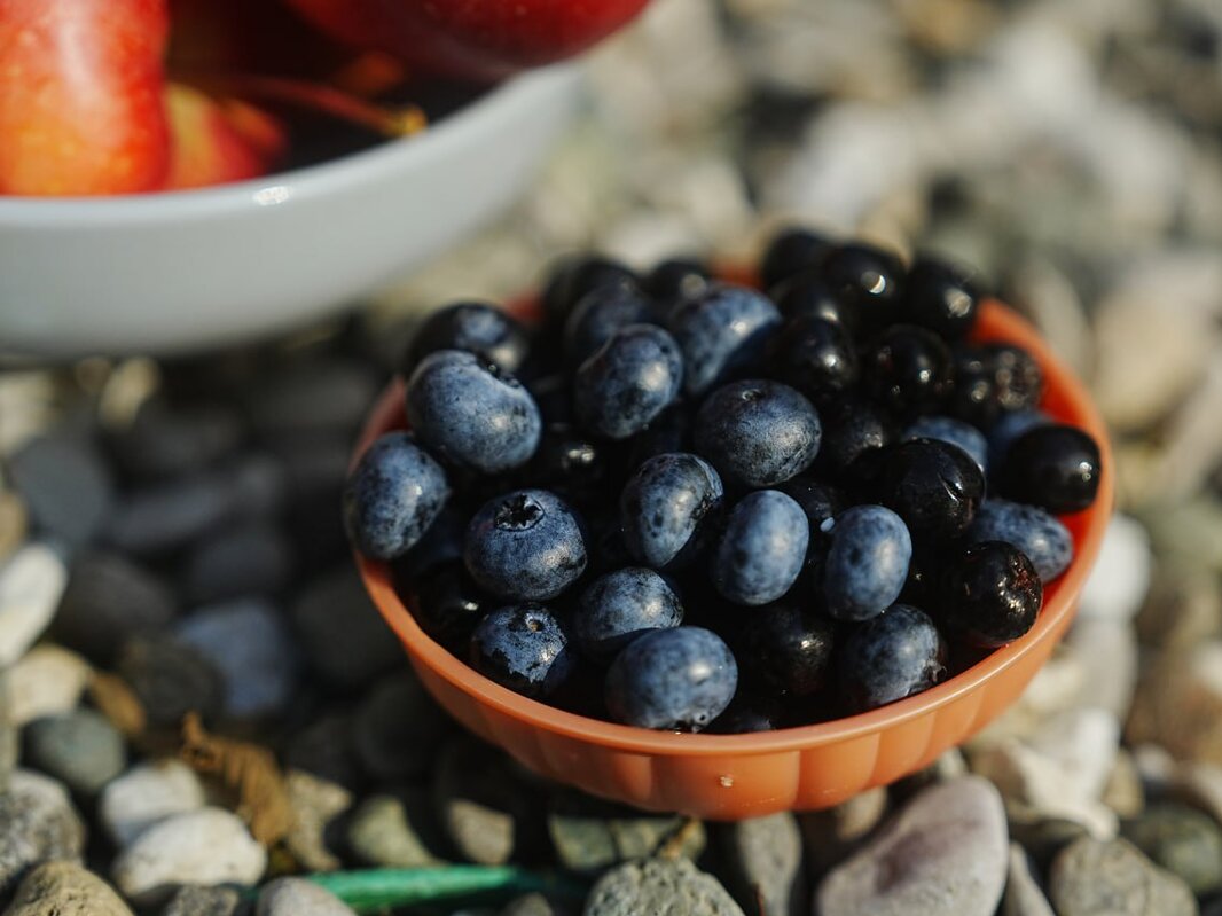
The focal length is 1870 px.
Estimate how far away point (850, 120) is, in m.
0.357
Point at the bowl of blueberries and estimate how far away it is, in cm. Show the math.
Position in the image: (729, 522)
Edge pixels: (355, 543), (1109, 499)
Size in the image = sqrt((1109 - 355)**2 + (543 - 499)**2) = 755 px
Real size ~ 9.3 cm
Distance from the camera = focal length * real size / size in the image = 1870 * 9.3 / 755 = 23.0 cm
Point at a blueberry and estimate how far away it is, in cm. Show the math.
Position in the image: (472, 413)
Edge pixels: (412, 374), (534, 453)
Size in the image = sqrt((534 - 412)**2 + (453 - 374)**2) = 145 px
Real size ~ 1.8 cm
Distance from the camera = focal length * real size / size in the image = 1870 * 1.8 / 145 = 23.2 cm
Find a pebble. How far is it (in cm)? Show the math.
Position in the image: (188, 855)
Edge pixels: (110, 874), (256, 842)
Size in the image = sqrt((256 - 110)**2 + (874 - 842)**2) = 149 px
Real size ~ 1.9 cm
Distance from the camera = focal length * real size / size in the image = 1870 * 1.9 / 149 = 23.8 cm
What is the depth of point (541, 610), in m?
0.227
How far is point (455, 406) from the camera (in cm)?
23.2
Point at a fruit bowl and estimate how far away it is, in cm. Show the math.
Position in the image: (769, 752)
Edge pixels: (472, 730), (1078, 599)
Size in the image = sqrt((1078 - 472)**2 + (730 - 599)**2) = 620 px
Real size ~ 7.4 cm
Distance from the camera = focal length * real size / size in the image = 1870 * 7.4 / 620 = 22.3 cm
